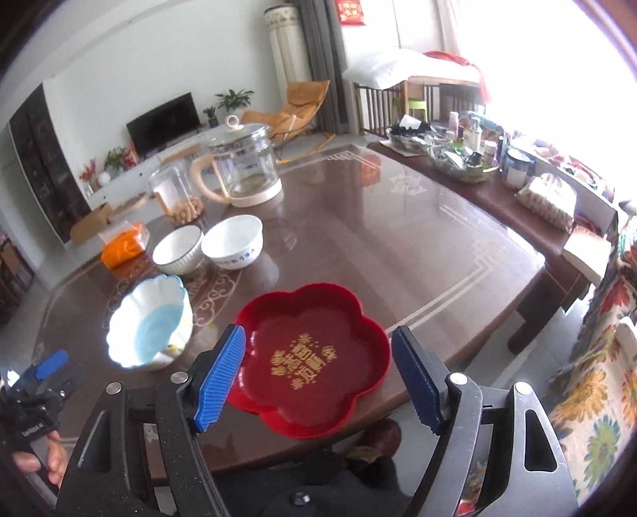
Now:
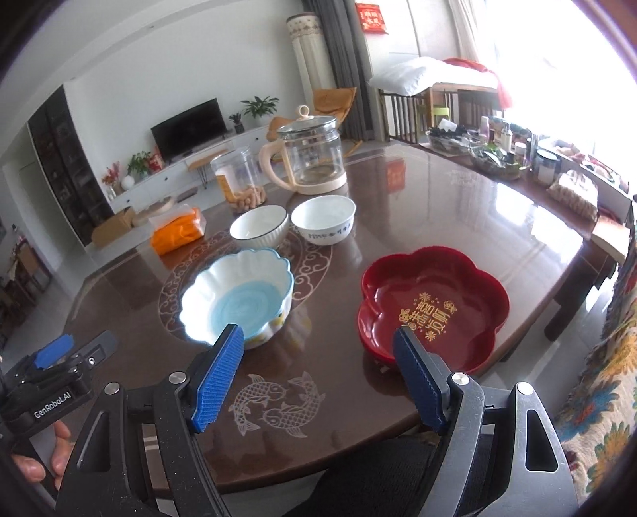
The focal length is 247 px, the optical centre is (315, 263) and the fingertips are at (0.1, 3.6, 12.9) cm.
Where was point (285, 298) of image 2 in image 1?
[176, 330]
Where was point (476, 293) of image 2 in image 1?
[362, 340]
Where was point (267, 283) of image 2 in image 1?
[176, 308]
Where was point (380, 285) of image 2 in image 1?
[258, 323]
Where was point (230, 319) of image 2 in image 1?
[147, 340]
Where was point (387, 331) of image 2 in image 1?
[256, 372]
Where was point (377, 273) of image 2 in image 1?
[255, 311]
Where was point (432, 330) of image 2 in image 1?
[300, 377]
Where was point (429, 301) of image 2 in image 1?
[308, 344]
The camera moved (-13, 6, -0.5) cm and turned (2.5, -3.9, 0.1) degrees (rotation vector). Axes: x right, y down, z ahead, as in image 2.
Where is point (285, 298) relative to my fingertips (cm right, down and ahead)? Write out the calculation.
Same point in image 1: (176, 330)
Lens distortion: too large to triangulate
Depth by eye ≈ 29.1 cm
Right of the camera = (x − centre x) × depth / focal length = (285 − 315) × 29.1 / 247 = -3.5 cm
Down from the camera = (y − centre y) × depth / focal length = (298 − 263) × 29.1 / 247 = 4.1 cm
From the fingertips = (right, down, depth) − fingertips = (-3.5, 4.1, 29.1) − (0.1, 3.6, 12.9) = (-3.6, 0.5, 16.2) cm
If I closed now, would that point be between the fingertips? no
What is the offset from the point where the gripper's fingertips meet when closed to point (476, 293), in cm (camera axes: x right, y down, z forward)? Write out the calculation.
Same point in image 1: (362, 340)
Lens distortion: too large to triangulate
Depth by eye ≈ 25.8 cm
Right of the camera ≈ 20.1 cm
Down from the camera ≈ 3.7 cm
From the fingertips = (right, down, depth) − fingertips = (20.1, 3.7, 25.8) − (0.1, 3.6, 12.9) = (20.0, 0.1, 12.9) cm
If I closed now, would that point be between the fingertips? no
